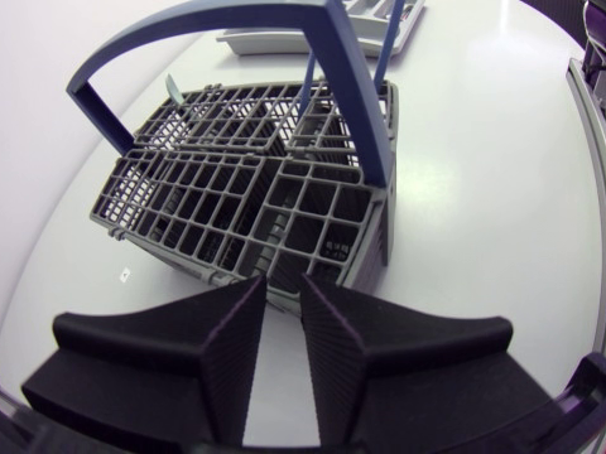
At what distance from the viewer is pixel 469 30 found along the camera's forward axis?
35.3 cm

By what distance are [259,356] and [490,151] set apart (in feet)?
0.987

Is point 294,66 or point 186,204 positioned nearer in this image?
point 186,204

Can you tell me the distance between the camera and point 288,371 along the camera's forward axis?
0.214 m

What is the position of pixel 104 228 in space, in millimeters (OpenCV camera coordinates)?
(-305, 8, 365)

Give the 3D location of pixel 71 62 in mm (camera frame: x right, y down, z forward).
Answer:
(-503, -353, 391)

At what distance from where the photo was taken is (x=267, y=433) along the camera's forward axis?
0.626 ft

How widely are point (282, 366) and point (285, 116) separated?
0.191m

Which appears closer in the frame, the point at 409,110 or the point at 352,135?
the point at 352,135

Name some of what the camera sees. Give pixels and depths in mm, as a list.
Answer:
- drawer organizer [268,40]: 419 mm

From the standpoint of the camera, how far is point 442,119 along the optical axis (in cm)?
28.5

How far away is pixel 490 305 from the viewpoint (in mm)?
190

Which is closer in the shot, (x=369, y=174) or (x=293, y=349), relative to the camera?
(x=369, y=174)

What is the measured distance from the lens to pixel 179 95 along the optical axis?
225mm

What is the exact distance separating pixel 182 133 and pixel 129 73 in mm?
563

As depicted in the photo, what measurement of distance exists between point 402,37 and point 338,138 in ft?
1.031

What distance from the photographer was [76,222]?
402 mm

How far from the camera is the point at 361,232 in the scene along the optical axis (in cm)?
12.2
